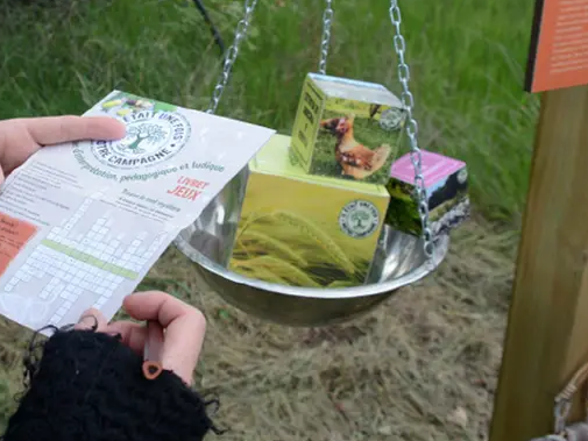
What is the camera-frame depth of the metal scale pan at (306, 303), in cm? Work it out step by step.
Opposite edges: (205, 208), (422, 279)
Physical size across the line of sight ~ 30.6 cm
Size in the image = sqrt((422 - 205)**2 + (279 - 208)**2) = 228 px
Focal length ~ 830 px
Depth = focal length * physical size / size in the image = 830 * 30.6 / 228 = 111.4 cm
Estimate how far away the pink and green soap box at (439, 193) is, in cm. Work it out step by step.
Opposite edges: (421, 150), (420, 235)
Physical size across the line of sight ~ 13.0 cm
Size in the image = sqrt((421 - 420)**2 + (235 - 150)**2) = 85 px
Depth = focal length * physical size / size in the image = 830 * 13.0 / 85 = 126.9 cm
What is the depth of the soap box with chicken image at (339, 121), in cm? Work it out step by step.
Opposite edges: (293, 121), (400, 139)
Physical size across the line of sight ~ 15.3 cm
Size in the image = sqrt((400 - 293)**2 + (139 - 121)**2) = 109 px
Depth = focal length * physical size / size in the image = 830 * 15.3 / 109 = 116.5 cm
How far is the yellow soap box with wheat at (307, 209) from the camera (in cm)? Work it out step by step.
Opposite edges: (286, 135), (252, 278)
Physical size across the line of sight ~ 21.1 cm
Size in the image = sqrt((286 - 252)**2 + (278 - 135)**2) = 147 px
Depth = focal length * physical size / size in the image = 830 * 21.1 / 147 = 119.1 cm
